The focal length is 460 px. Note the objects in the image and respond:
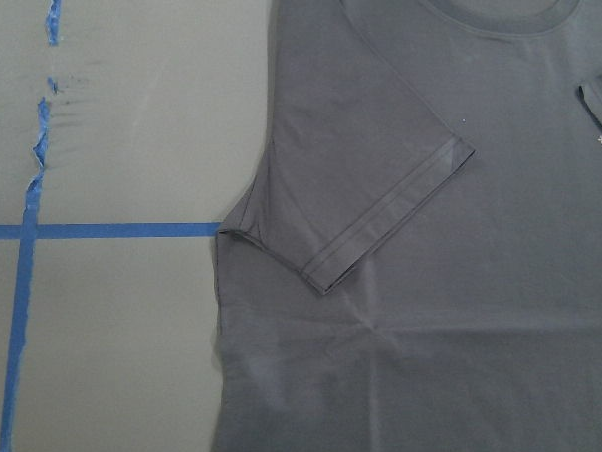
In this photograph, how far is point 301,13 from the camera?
38.9 centimetres

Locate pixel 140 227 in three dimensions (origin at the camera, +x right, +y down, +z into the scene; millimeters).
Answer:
(-112, 1, 327)

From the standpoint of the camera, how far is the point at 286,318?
32.3 centimetres

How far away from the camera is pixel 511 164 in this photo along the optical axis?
376 mm

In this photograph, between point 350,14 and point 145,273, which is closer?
point 145,273

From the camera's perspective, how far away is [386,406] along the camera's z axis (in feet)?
1.038

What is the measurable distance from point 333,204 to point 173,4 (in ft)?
0.687

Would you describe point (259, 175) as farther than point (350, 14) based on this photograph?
No

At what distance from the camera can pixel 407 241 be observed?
0.347m

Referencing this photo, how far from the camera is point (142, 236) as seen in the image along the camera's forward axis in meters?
0.325

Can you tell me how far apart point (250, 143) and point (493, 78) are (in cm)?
21.9

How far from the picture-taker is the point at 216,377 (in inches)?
12.13

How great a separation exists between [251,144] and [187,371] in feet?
0.555

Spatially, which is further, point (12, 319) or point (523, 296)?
point (523, 296)

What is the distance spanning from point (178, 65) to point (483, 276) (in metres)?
0.285

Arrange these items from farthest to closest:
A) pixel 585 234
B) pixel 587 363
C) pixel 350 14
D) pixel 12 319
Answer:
pixel 350 14
pixel 585 234
pixel 587 363
pixel 12 319

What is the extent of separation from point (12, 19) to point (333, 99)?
0.832ft

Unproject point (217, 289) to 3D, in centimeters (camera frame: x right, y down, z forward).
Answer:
(-5.8, 4.4, 32.3)

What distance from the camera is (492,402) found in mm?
326

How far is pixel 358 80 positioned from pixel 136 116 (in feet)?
0.579

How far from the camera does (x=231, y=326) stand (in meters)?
0.317

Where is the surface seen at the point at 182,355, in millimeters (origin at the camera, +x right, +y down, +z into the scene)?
(-79, 86, 309)

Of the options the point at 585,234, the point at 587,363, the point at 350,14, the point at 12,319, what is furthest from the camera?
the point at 350,14
